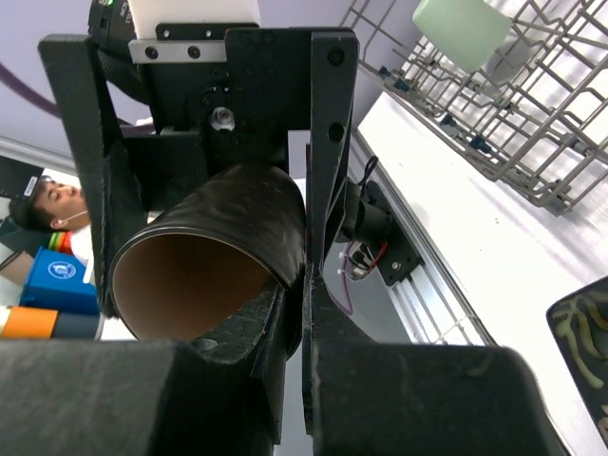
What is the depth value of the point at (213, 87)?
approx. 189 mm
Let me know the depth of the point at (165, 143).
approx. 195 mm
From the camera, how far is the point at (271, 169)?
approx. 185 mm
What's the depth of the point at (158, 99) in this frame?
approx. 191 mm
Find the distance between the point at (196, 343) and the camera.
approx. 72 mm
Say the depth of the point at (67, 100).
approx. 162 mm
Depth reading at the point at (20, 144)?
approx. 704 mm
